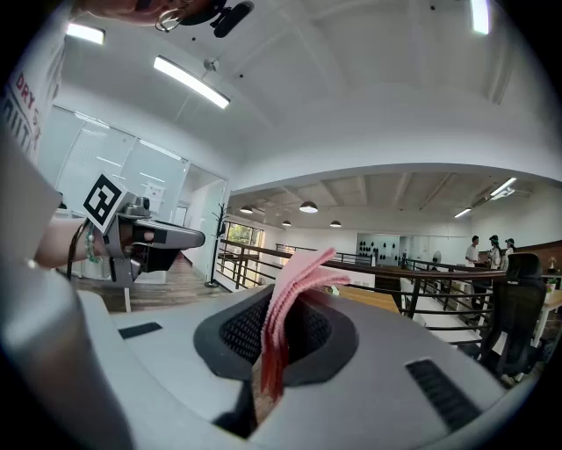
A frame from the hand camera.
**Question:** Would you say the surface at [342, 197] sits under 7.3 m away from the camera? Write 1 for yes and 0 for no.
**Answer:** 1

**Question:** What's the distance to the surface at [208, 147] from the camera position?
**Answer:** 2.37 m

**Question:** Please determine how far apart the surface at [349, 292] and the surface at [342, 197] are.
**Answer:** 4.83 m

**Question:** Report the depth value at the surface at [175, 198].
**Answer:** 1.95 m

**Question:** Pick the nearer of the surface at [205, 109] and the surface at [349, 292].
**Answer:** The surface at [349, 292]

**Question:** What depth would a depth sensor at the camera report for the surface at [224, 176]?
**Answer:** 2.69 m

